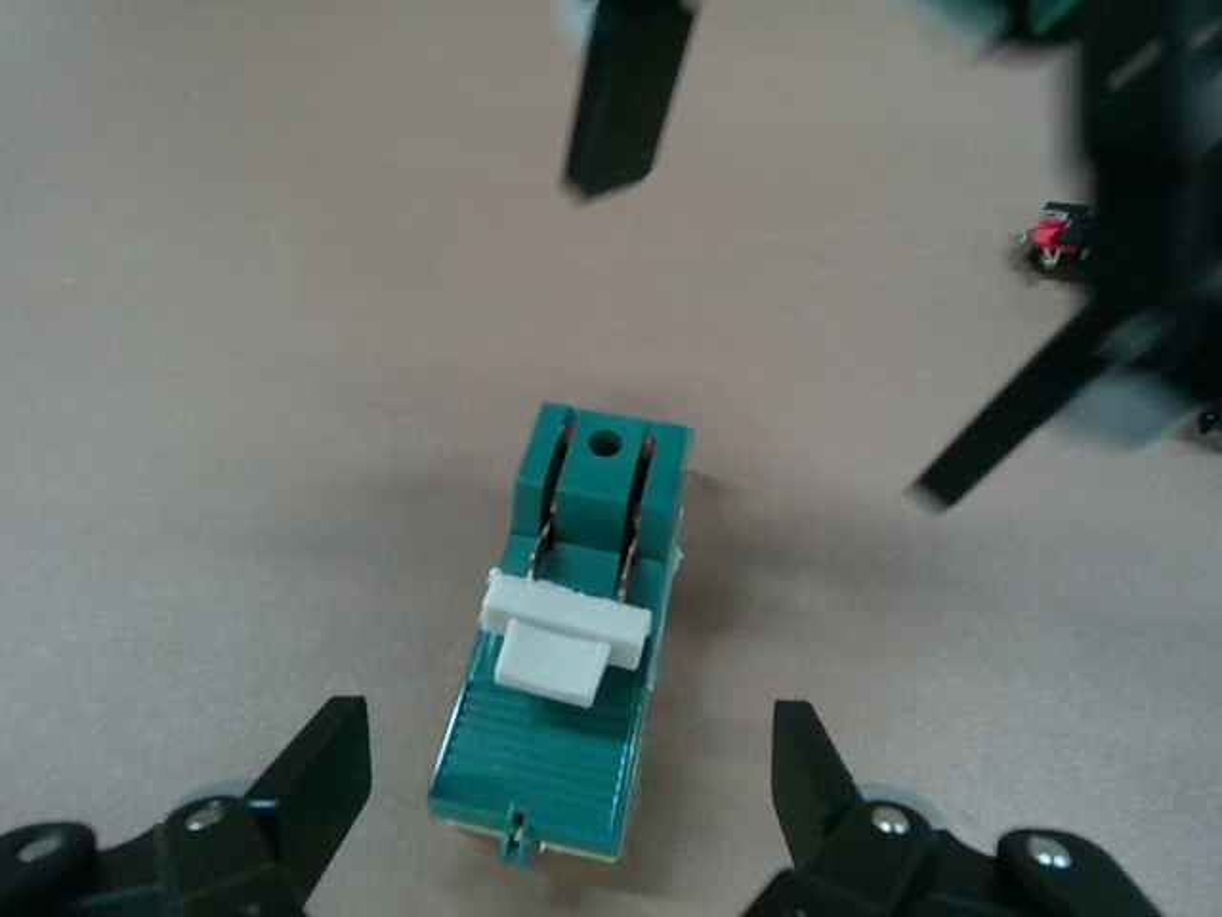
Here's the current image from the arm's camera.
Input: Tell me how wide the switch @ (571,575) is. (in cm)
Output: 4.3
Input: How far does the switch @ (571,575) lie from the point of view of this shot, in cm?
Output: 18.4
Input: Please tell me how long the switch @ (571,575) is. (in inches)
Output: 4.2
